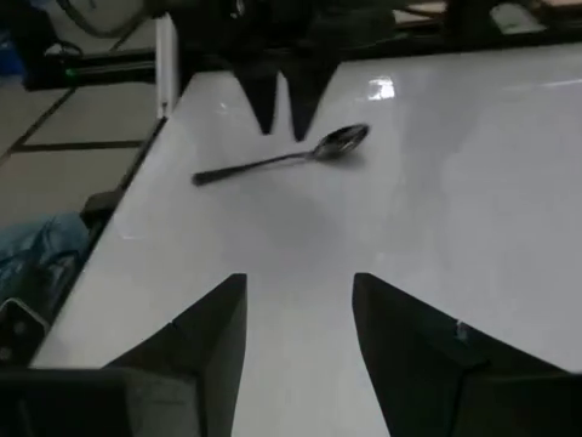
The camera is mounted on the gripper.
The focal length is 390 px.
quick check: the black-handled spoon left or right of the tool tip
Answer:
Right.
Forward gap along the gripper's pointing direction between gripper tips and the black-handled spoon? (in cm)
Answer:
Roughly 27.0cm.
